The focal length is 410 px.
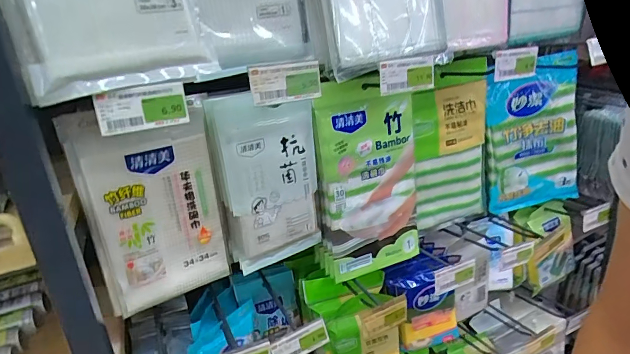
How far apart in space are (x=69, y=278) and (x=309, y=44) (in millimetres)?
397

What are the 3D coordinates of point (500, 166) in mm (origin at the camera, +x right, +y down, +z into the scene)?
(367, -22, 809)

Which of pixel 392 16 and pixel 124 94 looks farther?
pixel 392 16

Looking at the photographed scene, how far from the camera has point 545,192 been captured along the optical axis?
2.725 feet

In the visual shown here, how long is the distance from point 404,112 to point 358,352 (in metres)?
0.39

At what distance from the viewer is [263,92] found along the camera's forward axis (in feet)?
1.42

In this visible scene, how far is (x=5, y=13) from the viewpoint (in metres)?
0.33

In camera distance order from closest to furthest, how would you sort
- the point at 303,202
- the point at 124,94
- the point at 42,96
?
the point at 42,96
the point at 124,94
the point at 303,202

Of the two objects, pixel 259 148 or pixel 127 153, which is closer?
pixel 127 153

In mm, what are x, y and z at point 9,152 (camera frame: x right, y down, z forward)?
(-251, -20, 336)

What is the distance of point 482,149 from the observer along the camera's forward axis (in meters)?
0.78

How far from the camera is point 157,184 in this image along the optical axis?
50.7cm

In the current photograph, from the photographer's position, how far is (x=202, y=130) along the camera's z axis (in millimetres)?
523

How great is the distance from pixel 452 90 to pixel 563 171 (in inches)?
12.44

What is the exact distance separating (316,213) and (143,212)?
25.8 cm

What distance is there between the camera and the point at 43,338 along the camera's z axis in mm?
589

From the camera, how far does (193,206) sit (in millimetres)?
541

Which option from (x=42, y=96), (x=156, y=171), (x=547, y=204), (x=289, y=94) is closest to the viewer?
(x=42, y=96)

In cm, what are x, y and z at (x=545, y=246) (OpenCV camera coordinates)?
(41.5, 12.4, 73.4)

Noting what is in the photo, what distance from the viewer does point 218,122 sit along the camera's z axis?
512 mm

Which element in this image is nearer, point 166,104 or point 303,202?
point 166,104

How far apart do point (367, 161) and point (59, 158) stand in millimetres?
411

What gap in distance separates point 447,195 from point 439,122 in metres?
0.15
